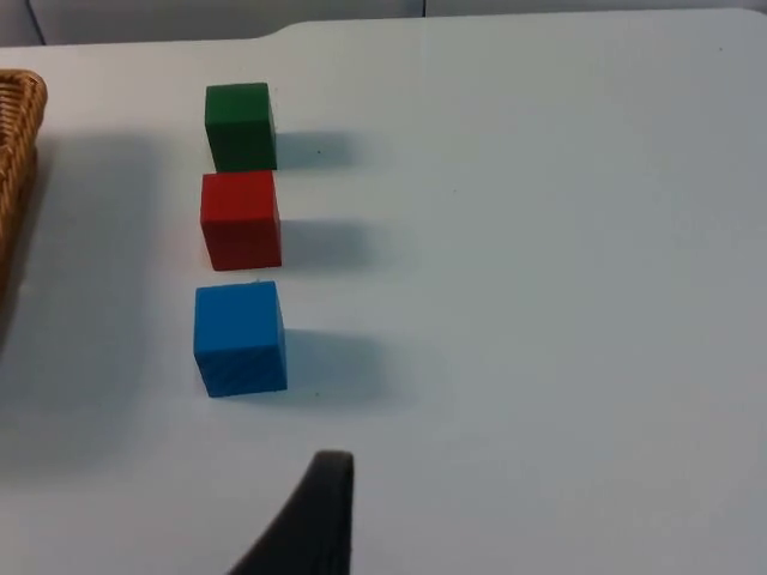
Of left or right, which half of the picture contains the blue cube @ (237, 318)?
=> Left.
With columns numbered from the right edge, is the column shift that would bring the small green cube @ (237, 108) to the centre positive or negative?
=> Negative.
